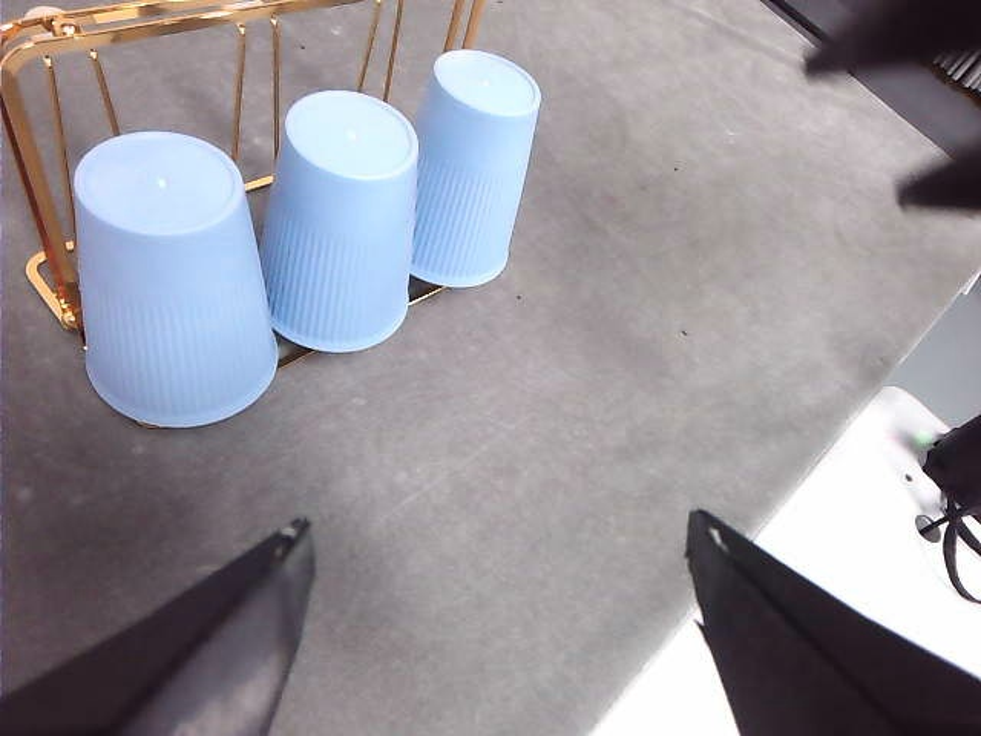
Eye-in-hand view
From the fingertips, the distance to the cup @ <175, 310> comes to 0.20 m.
